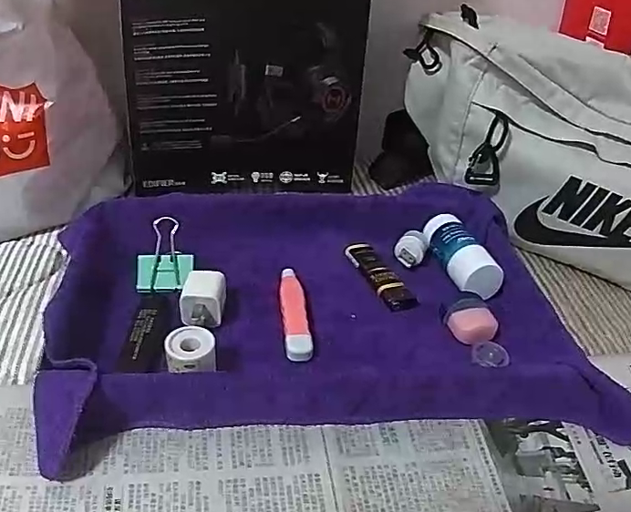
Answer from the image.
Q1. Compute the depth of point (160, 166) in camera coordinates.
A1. 510mm

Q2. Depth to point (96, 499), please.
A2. 256mm

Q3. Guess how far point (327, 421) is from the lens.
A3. 309mm

